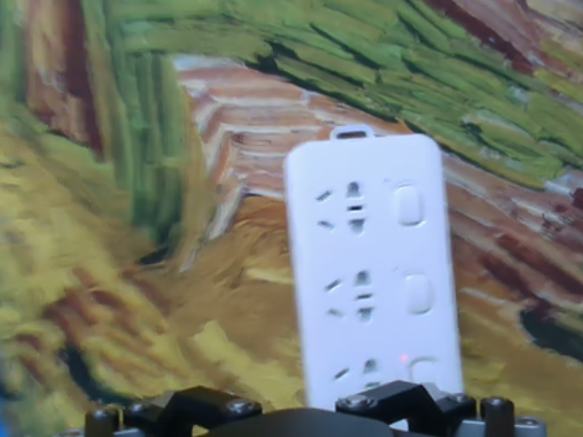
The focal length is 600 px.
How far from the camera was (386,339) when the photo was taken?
0.28 meters

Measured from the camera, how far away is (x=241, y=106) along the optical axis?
0.30 metres

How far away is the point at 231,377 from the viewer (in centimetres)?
30.3

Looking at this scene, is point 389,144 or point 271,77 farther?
point 271,77

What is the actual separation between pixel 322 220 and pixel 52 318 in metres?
0.14

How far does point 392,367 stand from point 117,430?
0.538 feet

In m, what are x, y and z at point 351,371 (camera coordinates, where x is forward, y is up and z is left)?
(0.278, -0.071, -0.028)

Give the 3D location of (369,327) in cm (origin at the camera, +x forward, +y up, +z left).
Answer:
(27.7, -5.0, -3.6)

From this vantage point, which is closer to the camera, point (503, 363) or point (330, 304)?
point (330, 304)

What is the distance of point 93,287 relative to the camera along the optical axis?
297 mm

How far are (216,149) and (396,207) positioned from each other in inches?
3.64

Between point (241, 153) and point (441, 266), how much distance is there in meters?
0.11

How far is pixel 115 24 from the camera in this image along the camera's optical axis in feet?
0.96

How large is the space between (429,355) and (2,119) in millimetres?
229

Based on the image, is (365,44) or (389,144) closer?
(389,144)

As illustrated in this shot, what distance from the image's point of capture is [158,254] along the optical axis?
0.30 meters

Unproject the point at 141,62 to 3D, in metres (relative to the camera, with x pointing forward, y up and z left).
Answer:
(0.294, 0.075, 0.072)

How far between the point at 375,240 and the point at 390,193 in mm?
23

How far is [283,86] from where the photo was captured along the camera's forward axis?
0.30 meters

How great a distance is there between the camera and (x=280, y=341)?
11.97 inches

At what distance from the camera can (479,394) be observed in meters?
0.31
